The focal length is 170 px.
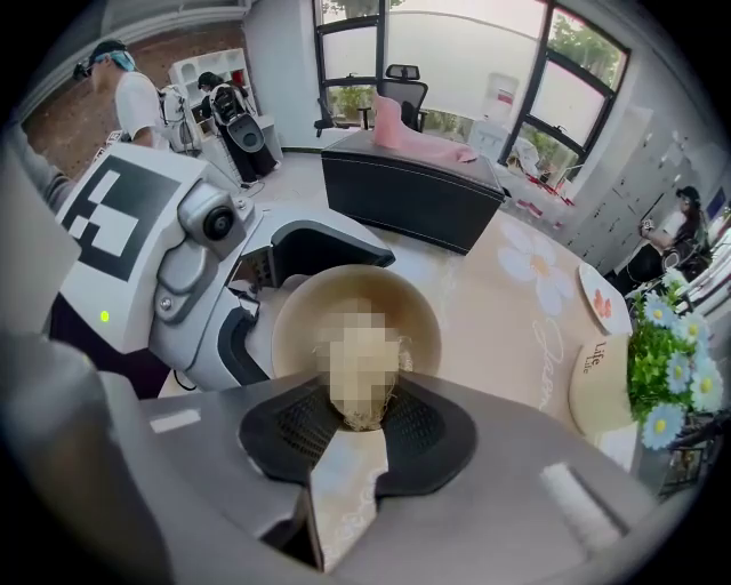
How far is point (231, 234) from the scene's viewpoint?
7.6 cm

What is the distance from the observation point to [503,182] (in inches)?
55.01

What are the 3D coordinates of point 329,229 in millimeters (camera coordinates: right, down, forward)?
(-25, -41, 119)

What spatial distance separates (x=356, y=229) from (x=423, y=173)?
98mm

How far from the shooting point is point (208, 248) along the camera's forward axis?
6.7 centimetres

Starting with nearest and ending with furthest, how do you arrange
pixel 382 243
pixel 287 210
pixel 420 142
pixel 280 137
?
pixel 287 210
pixel 382 243
pixel 420 142
pixel 280 137

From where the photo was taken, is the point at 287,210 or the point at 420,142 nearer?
the point at 287,210

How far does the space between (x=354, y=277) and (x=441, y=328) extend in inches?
4.06

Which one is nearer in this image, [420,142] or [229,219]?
[229,219]

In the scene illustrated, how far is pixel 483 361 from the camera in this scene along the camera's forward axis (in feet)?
0.48

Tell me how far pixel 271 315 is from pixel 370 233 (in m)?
0.13

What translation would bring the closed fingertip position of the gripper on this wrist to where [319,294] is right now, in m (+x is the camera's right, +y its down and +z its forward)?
(-0.032, -0.046, 0.037)

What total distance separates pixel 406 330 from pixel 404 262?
0.306ft

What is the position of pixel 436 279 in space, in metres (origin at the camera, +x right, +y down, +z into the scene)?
(0.085, -0.008, 0.194)

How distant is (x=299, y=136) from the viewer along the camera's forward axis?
2.15 meters

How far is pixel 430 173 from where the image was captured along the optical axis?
5.83 inches

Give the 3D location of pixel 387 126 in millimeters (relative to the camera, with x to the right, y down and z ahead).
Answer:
(28, -198, 166)

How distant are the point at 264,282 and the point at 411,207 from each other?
0.596 feet

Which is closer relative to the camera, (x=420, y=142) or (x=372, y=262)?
(x=372, y=262)

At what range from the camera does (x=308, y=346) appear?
145 mm

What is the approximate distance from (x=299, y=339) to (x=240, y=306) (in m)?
0.06

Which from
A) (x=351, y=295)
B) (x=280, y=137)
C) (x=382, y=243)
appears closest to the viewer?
(x=382, y=243)

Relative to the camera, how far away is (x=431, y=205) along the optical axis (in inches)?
6.90

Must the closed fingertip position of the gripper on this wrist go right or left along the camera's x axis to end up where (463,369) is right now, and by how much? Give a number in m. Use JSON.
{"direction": "right", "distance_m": 0.101}

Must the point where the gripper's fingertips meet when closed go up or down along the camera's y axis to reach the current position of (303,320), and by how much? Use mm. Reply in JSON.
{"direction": "up", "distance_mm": 24}

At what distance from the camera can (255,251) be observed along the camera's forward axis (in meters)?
0.09

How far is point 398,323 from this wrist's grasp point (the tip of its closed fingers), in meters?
0.06
